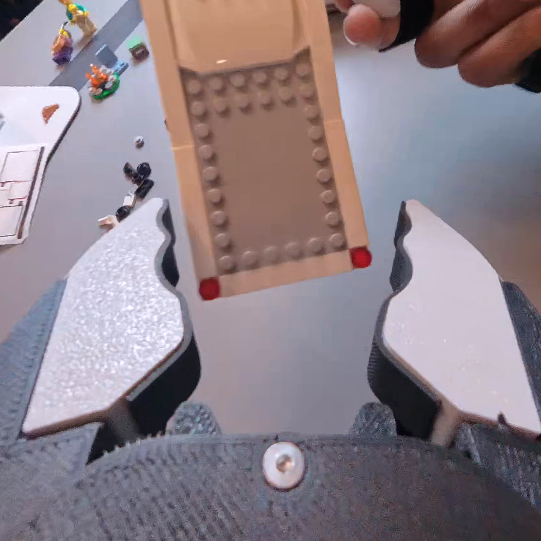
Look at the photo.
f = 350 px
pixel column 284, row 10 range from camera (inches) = 4.4
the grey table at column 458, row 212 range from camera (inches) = 7.7
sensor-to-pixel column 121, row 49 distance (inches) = 13.5
